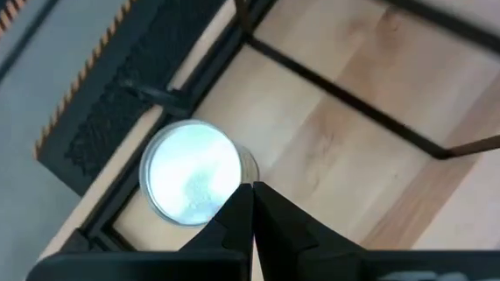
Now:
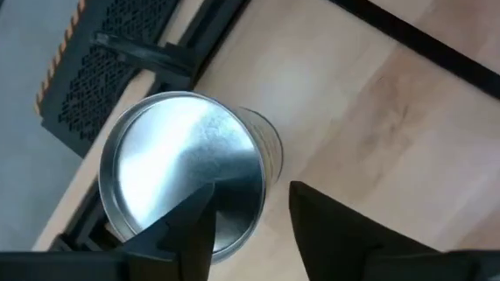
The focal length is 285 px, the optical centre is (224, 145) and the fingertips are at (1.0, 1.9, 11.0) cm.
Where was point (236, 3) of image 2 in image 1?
[221, 64]
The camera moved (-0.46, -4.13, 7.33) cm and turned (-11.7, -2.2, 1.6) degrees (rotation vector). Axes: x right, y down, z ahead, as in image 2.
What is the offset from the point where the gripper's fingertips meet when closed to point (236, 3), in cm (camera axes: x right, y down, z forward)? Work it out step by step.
Same point in image 1: (221, 64)
Lens distortion: small
Without the rotation = (221, 64) rotated by (11.7, 2.2, -1.6) degrees = (229, -4)
Disparity in x = 229 - 236 = -7 px, too small to triangulate
Depth by eye ≈ 19.5 cm
Right of the camera = (x - centre x) × depth / focal length = (236 - 224) × 19.5 / 285 = 0.8 cm
Down from the camera = (y - centre y) × depth / focal length = (3 - 145) × 19.5 / 285 = -9.7 cm
Offset = (right, down, depth) - fingertips = (0.8, -9.7, 19.5) - (1.0, 1.9, 11.0) = (-0.2, -11.6, 8.5) cm
Would closing now pinch that exact spot? no
